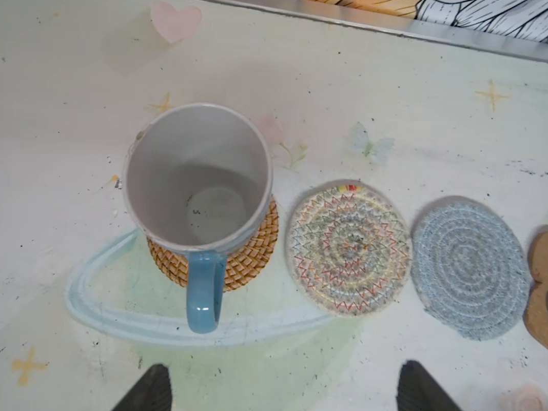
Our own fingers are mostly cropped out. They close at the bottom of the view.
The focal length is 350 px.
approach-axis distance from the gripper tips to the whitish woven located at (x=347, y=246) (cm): 17.9
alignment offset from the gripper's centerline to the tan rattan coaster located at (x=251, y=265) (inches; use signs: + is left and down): (1.0, 3.6)
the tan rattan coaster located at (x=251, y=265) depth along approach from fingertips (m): 0.165
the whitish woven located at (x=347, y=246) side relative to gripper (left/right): right
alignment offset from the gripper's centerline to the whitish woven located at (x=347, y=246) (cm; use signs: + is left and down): (-5.4, 8.4)
